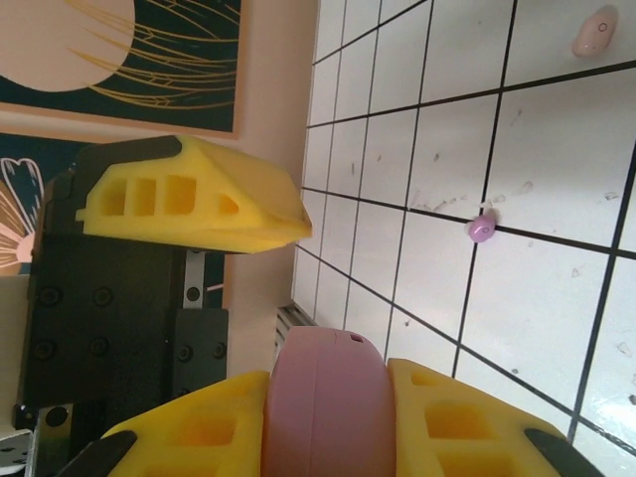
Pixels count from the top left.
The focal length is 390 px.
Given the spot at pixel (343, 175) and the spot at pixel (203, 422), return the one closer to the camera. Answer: spot at pixel (203, 422)
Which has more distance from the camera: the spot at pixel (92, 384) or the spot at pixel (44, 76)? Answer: spot at pixel (44, 76)
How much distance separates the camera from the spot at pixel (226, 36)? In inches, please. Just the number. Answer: 25.9
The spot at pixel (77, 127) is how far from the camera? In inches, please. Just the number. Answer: 23.7
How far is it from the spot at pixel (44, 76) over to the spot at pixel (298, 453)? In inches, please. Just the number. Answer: 28.0
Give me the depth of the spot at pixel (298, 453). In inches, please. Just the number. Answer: 2.6
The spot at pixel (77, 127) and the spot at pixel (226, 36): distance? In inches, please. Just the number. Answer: 11.1
